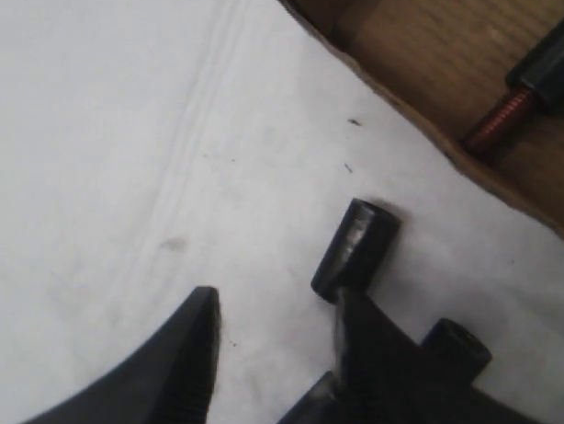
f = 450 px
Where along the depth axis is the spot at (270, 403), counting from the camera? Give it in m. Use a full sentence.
In camera coordinates, the spot at (270, 403) has a depth of 0.174 metres.
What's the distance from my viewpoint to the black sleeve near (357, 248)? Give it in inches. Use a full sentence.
From the lens, the black sleeve near (357, 248) is about 5.7 inches away.
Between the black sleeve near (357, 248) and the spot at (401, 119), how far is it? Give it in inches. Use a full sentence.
The actual distance between the spot at (401, 119) and the black sleeve near (357, 248) is close to 1.9 inches.
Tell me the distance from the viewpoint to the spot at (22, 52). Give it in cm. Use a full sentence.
The distance from the camera to the spot at (22, 52) is 20.9 centimetres.
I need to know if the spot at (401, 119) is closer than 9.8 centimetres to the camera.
No.
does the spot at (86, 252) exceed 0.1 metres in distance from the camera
Yes.
